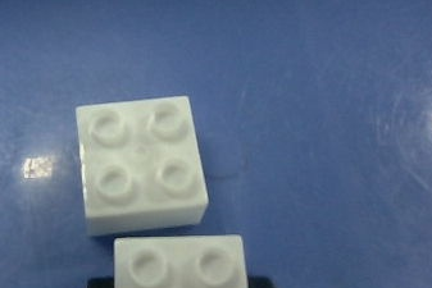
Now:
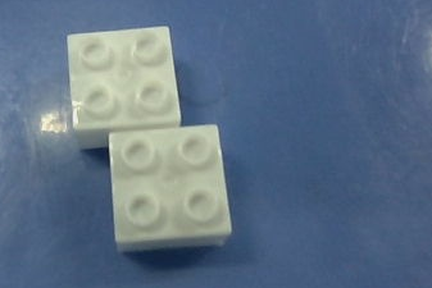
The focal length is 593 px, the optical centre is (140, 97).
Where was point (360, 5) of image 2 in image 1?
[393, 81]
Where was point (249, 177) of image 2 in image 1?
[269, 264]
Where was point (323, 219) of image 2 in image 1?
out of view
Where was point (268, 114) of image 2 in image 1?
[292, 194]
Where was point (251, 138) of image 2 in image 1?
[273, 220]
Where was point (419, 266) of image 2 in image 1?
out of view
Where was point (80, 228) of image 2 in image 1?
out of view
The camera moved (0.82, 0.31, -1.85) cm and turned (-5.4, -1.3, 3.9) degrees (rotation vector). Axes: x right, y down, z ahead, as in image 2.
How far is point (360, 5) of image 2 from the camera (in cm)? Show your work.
In image 1: (393, 81)
Lens distortion: small
Without the rotation = (393, 81) rotated by (5.4, 1.3, -3.9) degrees = (408, 6)
Disparity in x = 408 − 360 = 48 px
Pixels from centre = 408 − 140 = 268 px
Depth = (focal length × move right − pixels from centre × move ahead) ÷ disparity = (593 × 0.82 − 268 × (-1.85)) ÷ 48 = (486.26 − (-495.8)) ÷ 48 = 982.06 ÷ 48 = 20.5 cm
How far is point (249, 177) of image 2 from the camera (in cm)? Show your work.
In image 1: (269, 264)
Lens distortion: small
Without the rotation = (269, 264) rotated by (5.4, 1.3, -3.9) degrees = (289, 196)
Disparity in x = 289 − 249 = 40 px
Pixels from centre = 289 − 140 = 149 px
Depth = (focal length × move right − pixels from centre × move ahead) ÷ disparity = (593 × 0.82 − 149 × (-1.85)) ÷ 40 = (486.26 − (-275.65)) ÷ 40 = 761.91 ÷ 40 = 19.0 cm
